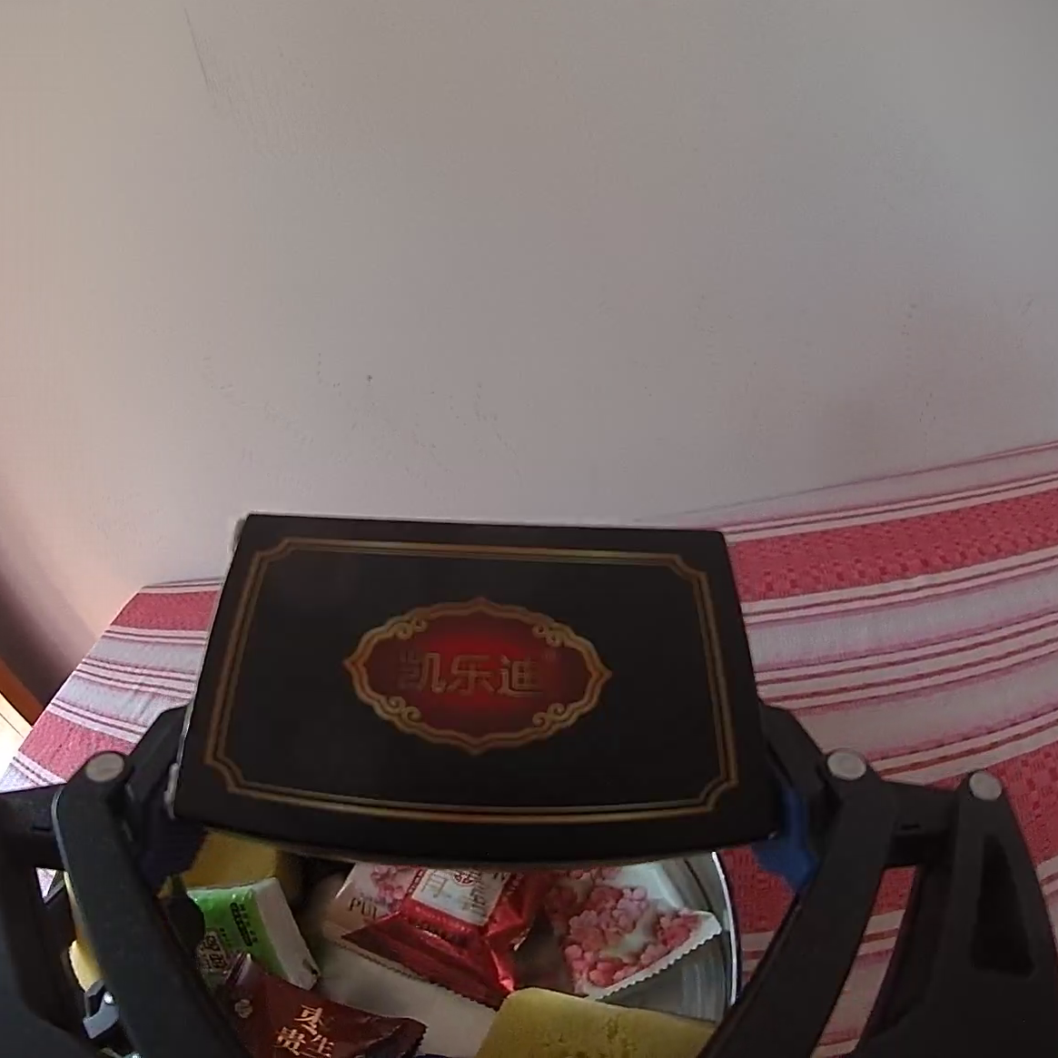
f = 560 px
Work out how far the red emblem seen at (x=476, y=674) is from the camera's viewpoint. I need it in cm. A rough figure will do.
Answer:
8 centimetres
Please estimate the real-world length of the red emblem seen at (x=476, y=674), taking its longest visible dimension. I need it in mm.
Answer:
37 millimetres
